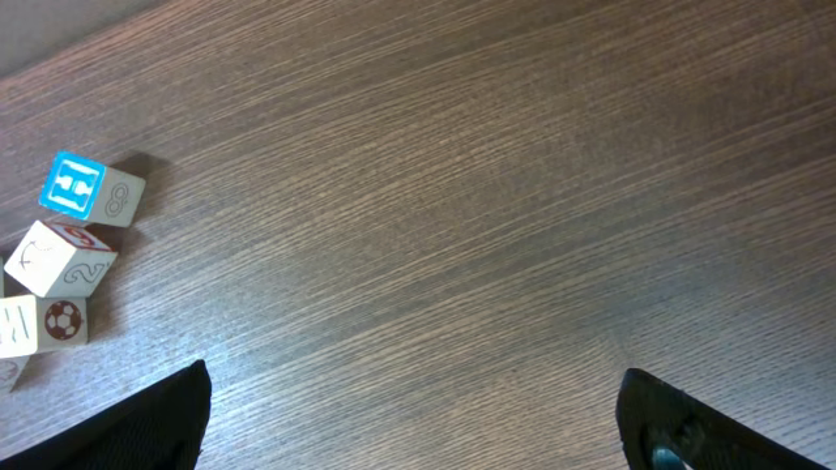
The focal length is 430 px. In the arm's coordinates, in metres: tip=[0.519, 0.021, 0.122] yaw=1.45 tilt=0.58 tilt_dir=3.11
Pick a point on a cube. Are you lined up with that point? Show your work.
Cube: pixel (92, 191)
Where the gripper would land: (429, 336)
Error right in the image ~ -0.172 m
Error up in the image ~ 0.074 m
Image right, in the arm's axes = (cos(yaw), sin(yaw)) = (cos(1.45), sin(1.45)) = (0.121, 0.993)
Image up, in the arm's axes = (-sin(yaw), cos(yaw)) = (-0.993, 0.121)
Move = error right * image right + error up * image up = -0.172 * (0.121, 0.993) + 0.074 * (-0.993, 0.121) = (-0.094, -0.162) m
New position = tip + move = (0.519, 0.021) + (-0.094, -0.162) = (0.425, -0.141) m
Length of the move = sqrt((-0.094)**2 + (-0.162)**2) = 0.187 m
Lined up (within 0.02 m)? 0.187 >= 0.02, so no
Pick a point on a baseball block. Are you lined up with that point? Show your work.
Baseball block: pixel (42, 321)
Where the gripper would land: (429, 336)
Error right in the image ~ -0.194 m
Error up in the image ~ 0.008 m
Image right, in the arm's axes = (cos(yaw), sin(yaw)) = (cos(1.45), sin(1.45)) = (0.121, 0.993)
Image up, in the arm's axes = (-sin(yaw), cos(yaw)) = (-0.993, 0.121)
Move = error right * image right + error up * image up = -0.194 * (0.121, 0.993) + 0.008 * (-0.993, 0.121) = (-0.031, -0.192) m
New position = tip + move = (0.519, 0.021) + (-0.031, -0.192) = (0.488, -0.171) m
Length of the move = sqrt((-0.031)**2 + (-0.192)**2) = 0.194 m
Lined up (within 0.02 m)? 0.194 >= 0.02, so no
